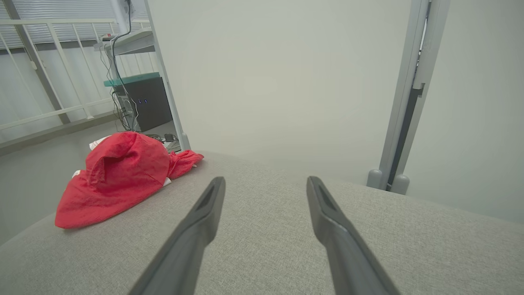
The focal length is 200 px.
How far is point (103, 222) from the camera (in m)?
0.33
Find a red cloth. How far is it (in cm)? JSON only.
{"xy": [129, 163], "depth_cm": 33.2}
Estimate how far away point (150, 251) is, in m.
0.27
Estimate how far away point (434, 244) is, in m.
0.24
